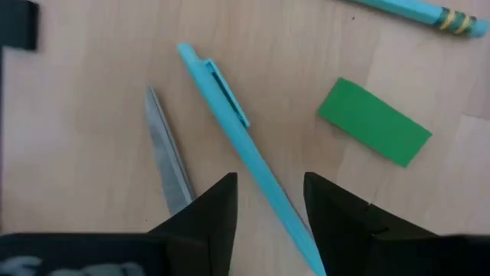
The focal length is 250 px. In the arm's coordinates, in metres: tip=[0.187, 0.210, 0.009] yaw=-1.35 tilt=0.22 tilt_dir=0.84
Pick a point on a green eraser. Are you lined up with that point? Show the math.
Green eraser: at (374, 122)
Where the gripper would land: (270, 170)
Offset right in the image: about 0.047 m
Offset up in the image: about 0.024 m
Image right, in the arm's axes = (cos(yaw), sin(yaw)) = (cos(-1.35), sin(-1.35)) = (0.219, -0.976)
Image up, in the arm's axes = (-sin(yaw), cos(yaw)) = (0.976, 0.219)
Move = offset right * image right + offset up * image up = 0.047 * (0.219, -0.976) + 0.024 * (0.976, 0.219) = (0.034, -0.041) m
Target = tip + move = (0.187, 0.210) + (0.034, -0.041) = (0.221, 0.169) m
Distance to move = sqrt(0.034^2 + (-0.041)^2) = 0.053 m
Lined up (within 0.02 m)? 0.053 >= 0.02, so no
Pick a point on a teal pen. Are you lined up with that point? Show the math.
Teal pen: at (238, 131)
Where the gripper would land: (270, 170)
Offset right in the image: about -0.016 m
Offset up in the image: about 0.020 m
Image right, in the arm's axes = (cos(yaw), sin(yaw)) = (cos(-1.35), sin(-1.35)) = (0.219, -0.976)
Image up, in the arm's axes = (-sin(yaw), cos(yaw)) = (0.976, 0.219)
Move = offset right * image right + offset up * image up = -0.016 * (0.219, -0.976) + 0.020 * (0.976, 0.219) = (0.016, 0.020) m
Target = tip + move = (0.187, 0.210) + (0.016, 0.020) = (0.203, 0.230) m
Distance to move = sqrt(0.016^2 + 0.020^2) = 0.026 m
Lined up (within 0.02 m)? 0.026 >= 0.02, so no
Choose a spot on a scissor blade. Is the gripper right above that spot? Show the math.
Scissor blade: at (169, 165)
Where the gripper would land: (270, 170)
Offset right in the image: about -0.053 m
Offset up in the image: about 0.001 m
Image right, in the arm's axes = (cos(yaw), sin(yaw)) = (cos(-1.35), sin(-1.35)) = (0.219, -0.976)
Image up, in the arm's axes = (-sin(yaw), cos(yaw)) = (0.976, 0.219)
Move = offset right * image right + offset up * image up = -0.053 * (0.219, -0.976) + 0.001 * (0.976, 0.219) = (-0.011, 0.052) m
Target = tip + move = (0.187, 0.210) + (-0.011, 0.052) = (0.176, 0.262) m
Distance to move = sqrt((-0.011)^2 + 0.052^2) = 0.053 m
Lined up (within 0.02 m)? 0.053 >= 0.02, so no
